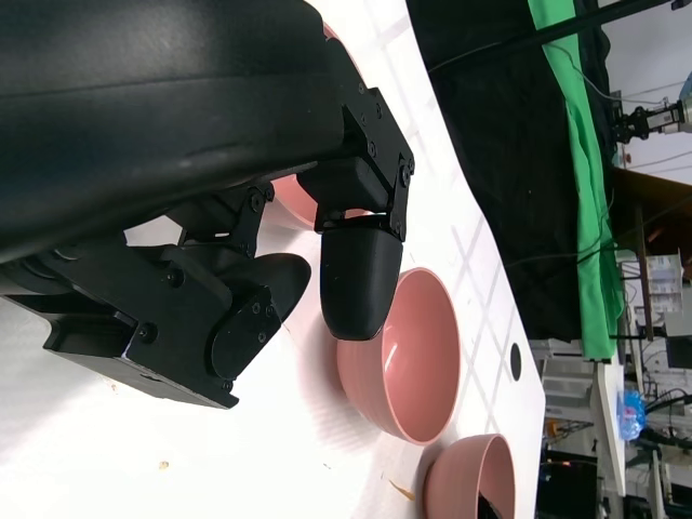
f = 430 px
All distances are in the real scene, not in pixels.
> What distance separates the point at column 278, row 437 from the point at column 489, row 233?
The point at column 489, row 233 lies at a distance from the point at column 278, row 437 of about 18.8 inches.
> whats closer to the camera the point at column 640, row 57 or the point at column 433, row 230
Of the point at column 640, row 57 and the point at column 433, row 230, the shallower in depth is the point at column 433, row 230.
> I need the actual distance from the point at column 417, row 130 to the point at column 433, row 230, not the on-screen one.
Going straight from the point at column 417, row 130 to the point at column 433, row 230 covers 4.2 inches.
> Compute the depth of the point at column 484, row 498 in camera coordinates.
Along the camera's viewing axis, the point at column 484, row 498 is 15.5 inches out.
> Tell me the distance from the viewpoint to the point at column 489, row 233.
The point at column 489, row 233 lies at roughly 24.9 inches from the camera.
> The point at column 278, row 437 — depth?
From the viewpoint of this photo, the point at column 278, row 437 is 9.8 inches away.
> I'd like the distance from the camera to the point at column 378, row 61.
The point at column 378, row 61 is at a depth of 15.3 inches.
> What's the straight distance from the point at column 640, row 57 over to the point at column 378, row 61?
The direct distance between the point at column 640, row 57 and the point at column 378, row 61 works out to 68.9 inches.
